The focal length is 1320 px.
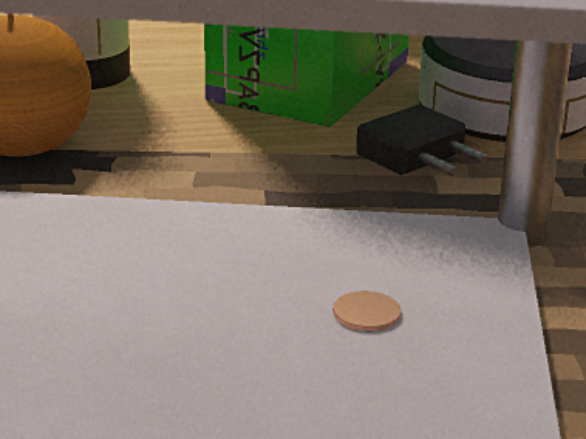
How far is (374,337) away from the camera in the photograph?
1.416 feet

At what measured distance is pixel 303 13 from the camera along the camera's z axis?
0.796ft

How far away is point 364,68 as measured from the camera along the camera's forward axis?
62.0cm

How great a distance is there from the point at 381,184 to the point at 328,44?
0.243 ft

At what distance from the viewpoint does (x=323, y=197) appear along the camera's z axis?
0.536 m

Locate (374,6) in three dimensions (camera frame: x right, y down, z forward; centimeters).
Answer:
(1.5, -3.9, 24.1)

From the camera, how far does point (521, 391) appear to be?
40.6cm

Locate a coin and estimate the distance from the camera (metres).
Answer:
[367, 311], 0.442 metres

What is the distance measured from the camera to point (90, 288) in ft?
1.495

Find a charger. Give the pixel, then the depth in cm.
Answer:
(415, 141), 55.2 cm

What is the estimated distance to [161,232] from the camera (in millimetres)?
492

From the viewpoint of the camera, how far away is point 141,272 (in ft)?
1.528

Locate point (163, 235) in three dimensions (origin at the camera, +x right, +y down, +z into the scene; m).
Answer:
(-0.048, 0.006, 0.490)
